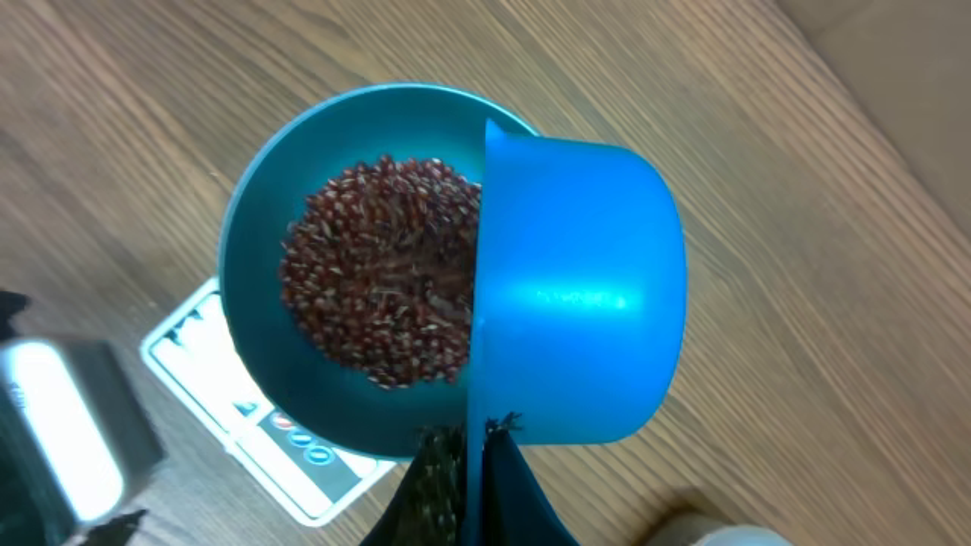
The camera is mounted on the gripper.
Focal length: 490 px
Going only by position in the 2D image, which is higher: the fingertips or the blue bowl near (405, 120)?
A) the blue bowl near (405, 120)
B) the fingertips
A
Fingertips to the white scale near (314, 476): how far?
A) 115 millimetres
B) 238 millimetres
B
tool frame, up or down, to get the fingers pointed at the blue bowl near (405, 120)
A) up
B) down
A
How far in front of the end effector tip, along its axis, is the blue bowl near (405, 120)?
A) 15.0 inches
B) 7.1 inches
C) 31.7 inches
B
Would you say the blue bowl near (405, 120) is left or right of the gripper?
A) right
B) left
B
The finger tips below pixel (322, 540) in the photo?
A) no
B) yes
A
